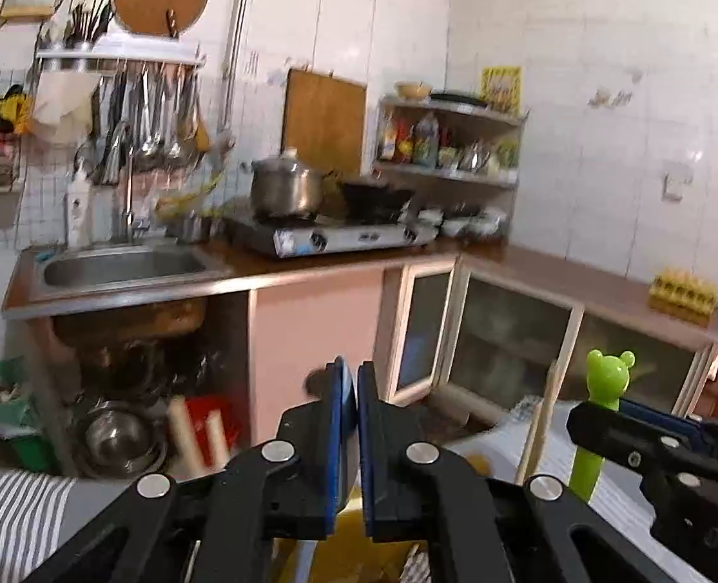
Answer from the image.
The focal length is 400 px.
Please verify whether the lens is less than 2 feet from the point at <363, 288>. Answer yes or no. No.
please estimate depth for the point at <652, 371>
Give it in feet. ~3.5 feet.
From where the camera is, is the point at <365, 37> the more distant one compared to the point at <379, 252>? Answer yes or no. Yes.
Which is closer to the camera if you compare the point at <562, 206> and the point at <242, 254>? The point at <242, 254>.
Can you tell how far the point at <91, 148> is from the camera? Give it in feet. ~3.3 feet.
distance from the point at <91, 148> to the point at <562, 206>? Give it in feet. ~6.5 feet.
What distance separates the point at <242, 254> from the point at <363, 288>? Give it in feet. ~1.4 feet.
